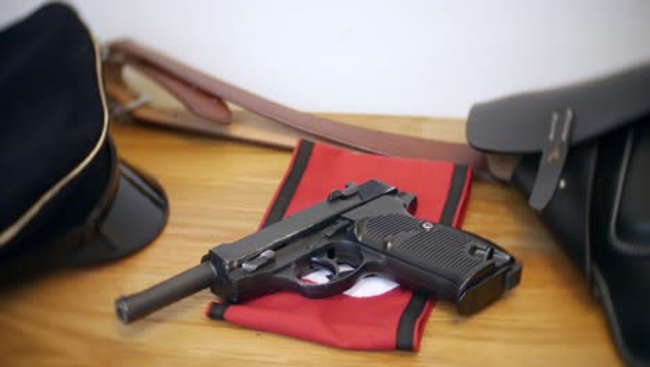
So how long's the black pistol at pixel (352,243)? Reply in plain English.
Maybe 21.5 centimetres.
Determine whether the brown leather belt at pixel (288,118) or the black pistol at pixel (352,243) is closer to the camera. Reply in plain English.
Pretty sure it's the black pistol.
